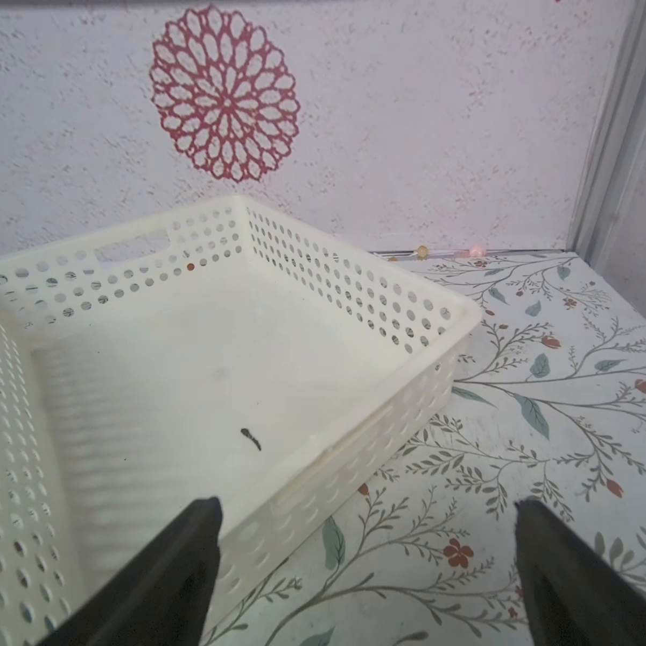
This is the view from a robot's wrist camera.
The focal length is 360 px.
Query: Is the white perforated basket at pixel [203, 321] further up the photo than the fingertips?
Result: Yes.
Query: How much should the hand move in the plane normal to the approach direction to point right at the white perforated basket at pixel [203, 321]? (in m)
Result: Left 0.166 m / down 0.078 m.
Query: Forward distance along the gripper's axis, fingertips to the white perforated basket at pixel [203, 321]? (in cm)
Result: 25.7 cm.
